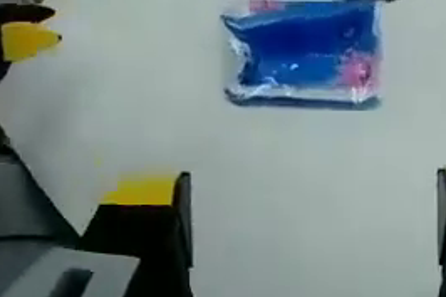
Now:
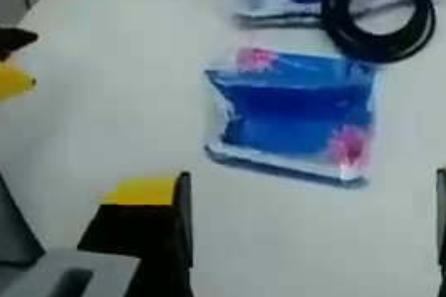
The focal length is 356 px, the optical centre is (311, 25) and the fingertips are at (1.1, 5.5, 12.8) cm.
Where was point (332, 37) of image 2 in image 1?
out of view
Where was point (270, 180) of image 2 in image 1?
[286, 112]
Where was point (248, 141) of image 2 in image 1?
[264, 79]
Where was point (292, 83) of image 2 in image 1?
[303, 15]
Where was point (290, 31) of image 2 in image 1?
out of view
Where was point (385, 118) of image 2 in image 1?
[389, 43]
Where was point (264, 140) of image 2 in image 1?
[278, 74]
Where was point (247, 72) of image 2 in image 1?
[260, 16]
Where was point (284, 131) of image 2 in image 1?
[296, 64]
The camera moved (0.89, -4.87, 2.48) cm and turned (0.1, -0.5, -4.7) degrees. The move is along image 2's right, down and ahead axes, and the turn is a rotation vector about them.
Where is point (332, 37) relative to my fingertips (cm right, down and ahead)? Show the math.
Same point in image 1: out of view, so can't triangulate
Estimated depth: about 32.4 cm
Right of the camera = (x - centre x) * depth / focal length = (332 - 311) * 32.4 / 356 = 1.9 cm
Down from the camera = (y - centre y) * depth / focal length = (37 - 25) * 32.4 / 356 = 1.1 cm
Offset = (right, down, depth) - fingertips = (1.9, 1.1, 32.4) - (1.1, 5.5, 12.8) = (0.8, -4.4, 19.6) cm
Between the fingers? no
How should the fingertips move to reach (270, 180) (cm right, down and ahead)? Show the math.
Same point in image 1: (286, 112)
Lens distortion: too large to triangulate
Estimated depth: about 24.9 cm
Right of the camera: about -3.1 cm
Down from the camera: about 11.7 cm
Offset = (right, down, depth) - fingertips = (-3.1, 11.7, 24.9) - (1.1, 5.5, 12.8) = (-4.2, 6.2, 12.1) cm
Between the fingers? no
